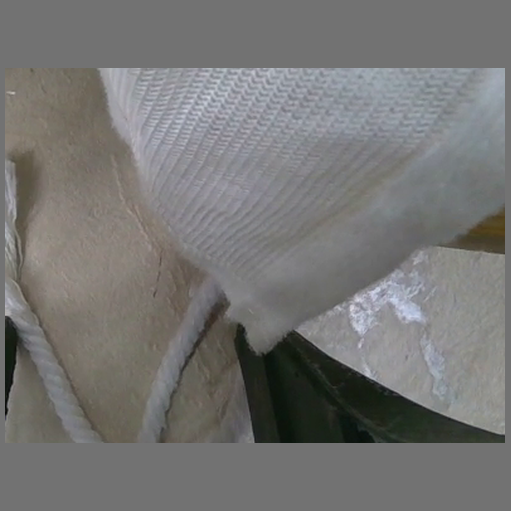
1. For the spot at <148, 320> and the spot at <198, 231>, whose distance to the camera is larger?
the spot at <148, 320>
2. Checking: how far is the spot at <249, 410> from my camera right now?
approx. 16 cm
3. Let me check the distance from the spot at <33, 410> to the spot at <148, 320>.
approx. 4 cm
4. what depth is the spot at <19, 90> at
approx. 14 cm
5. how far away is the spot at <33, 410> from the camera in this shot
approx. 15 cm
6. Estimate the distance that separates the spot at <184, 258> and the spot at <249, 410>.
approx. 5 cm
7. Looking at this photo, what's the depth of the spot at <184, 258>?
approx. 15 cm
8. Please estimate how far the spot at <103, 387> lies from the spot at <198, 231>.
approx. 9 cm
